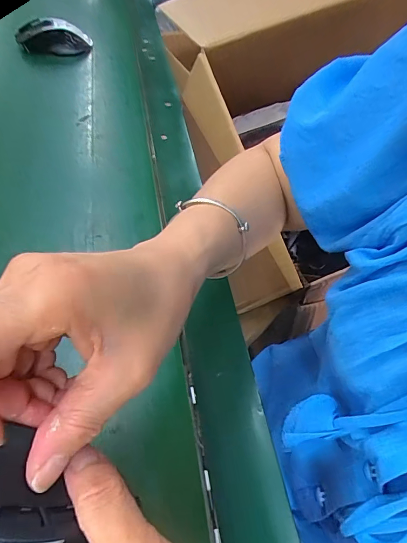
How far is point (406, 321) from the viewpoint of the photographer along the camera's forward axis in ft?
0.658

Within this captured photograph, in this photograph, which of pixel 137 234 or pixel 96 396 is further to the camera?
pixel 137 234

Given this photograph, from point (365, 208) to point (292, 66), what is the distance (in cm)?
50.4

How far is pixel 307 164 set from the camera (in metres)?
0.265

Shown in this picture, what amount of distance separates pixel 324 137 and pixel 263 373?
0.306m

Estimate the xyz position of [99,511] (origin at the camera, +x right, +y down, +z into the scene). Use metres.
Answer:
(-0.038, 0.089, 0.143)

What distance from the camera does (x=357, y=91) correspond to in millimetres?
242

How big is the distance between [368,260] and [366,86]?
0.359 ft

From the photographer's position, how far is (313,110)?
263 millimetres

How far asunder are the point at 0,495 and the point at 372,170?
233 millimetres

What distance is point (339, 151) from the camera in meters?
0.245

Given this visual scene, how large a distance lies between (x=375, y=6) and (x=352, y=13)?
5.3 cm

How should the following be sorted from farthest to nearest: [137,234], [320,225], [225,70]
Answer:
1. [137,234]
2. [225,70]
3. [320,225]

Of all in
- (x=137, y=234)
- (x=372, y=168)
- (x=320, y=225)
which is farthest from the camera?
(x=137, y=234)

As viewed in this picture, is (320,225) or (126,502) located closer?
(126,502)

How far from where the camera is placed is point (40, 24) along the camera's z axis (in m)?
0.591

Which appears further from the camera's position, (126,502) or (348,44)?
(348,44)

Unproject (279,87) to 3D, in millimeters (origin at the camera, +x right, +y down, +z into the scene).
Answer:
(134, -323, 678)

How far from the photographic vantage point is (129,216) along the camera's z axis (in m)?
0.864

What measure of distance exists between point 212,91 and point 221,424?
1.368 feet

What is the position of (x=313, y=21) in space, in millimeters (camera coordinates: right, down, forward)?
(156, -355, 550)

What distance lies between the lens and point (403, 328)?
202 mm

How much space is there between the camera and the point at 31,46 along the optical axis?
602 millimetres
